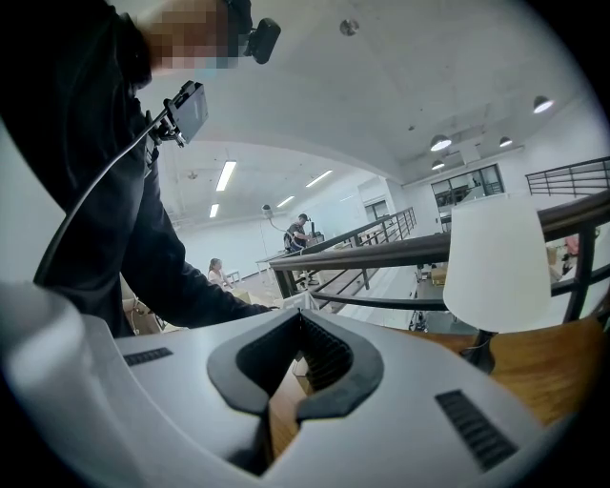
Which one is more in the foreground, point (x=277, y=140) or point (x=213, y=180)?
point (x=277, y=140)
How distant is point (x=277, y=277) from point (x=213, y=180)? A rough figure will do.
421 centimetres
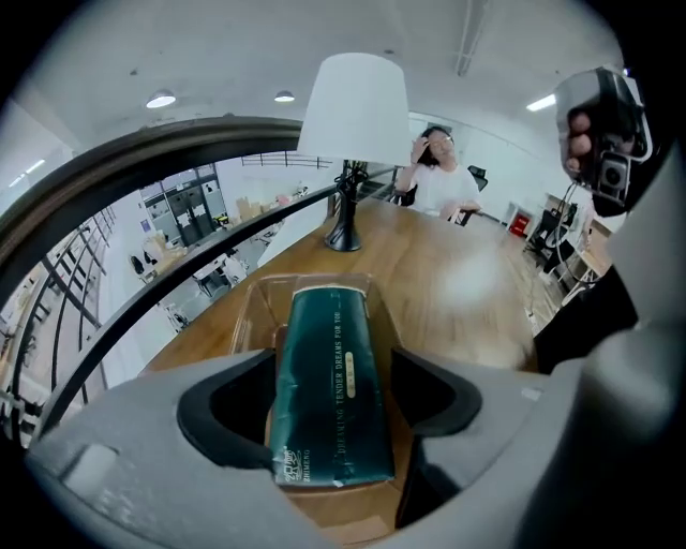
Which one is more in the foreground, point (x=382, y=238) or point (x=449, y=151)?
point (x=382, y=238)
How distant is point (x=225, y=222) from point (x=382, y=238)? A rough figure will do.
896 centimetres
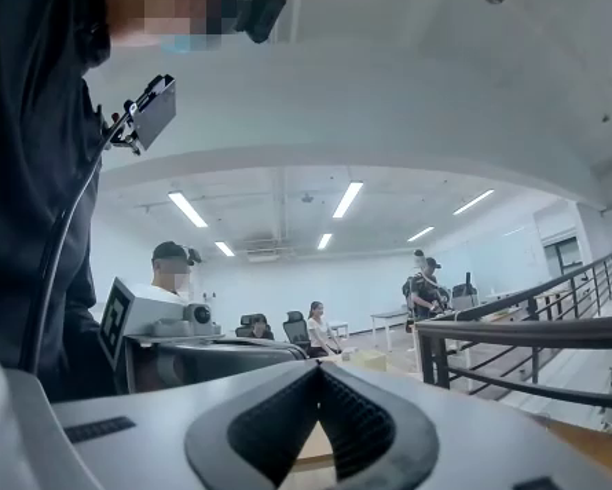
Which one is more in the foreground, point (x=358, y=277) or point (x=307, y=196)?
point (x=307, y=196)
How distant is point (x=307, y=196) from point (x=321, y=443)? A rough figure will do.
320 centimetres
